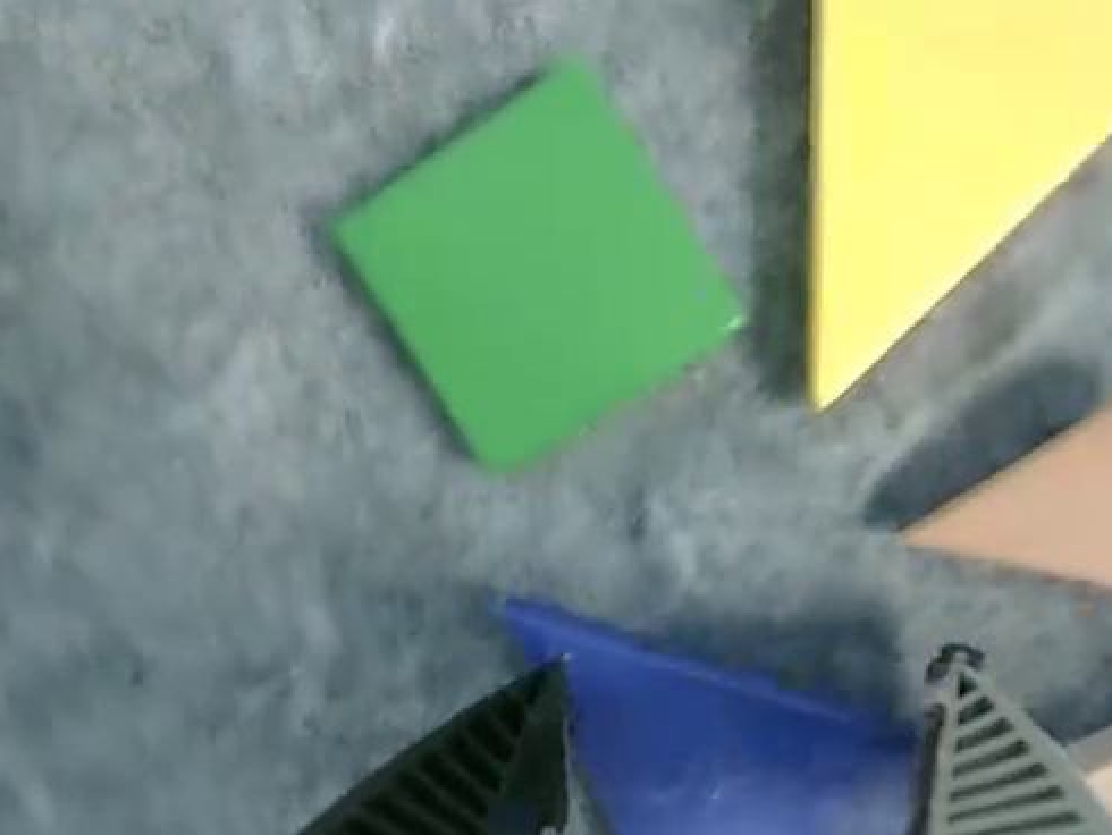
If the blue triangle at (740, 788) started tipping sideways toward the green square, which side of the blue triangle, left or right as the camera sees it, would need a brace? Answer in JSON.
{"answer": "left"}
If a spotlight crossed the photo starting at the right edge, would it light the blue triangle before or after lighting the centre? Answer in JSON.
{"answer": "before"}
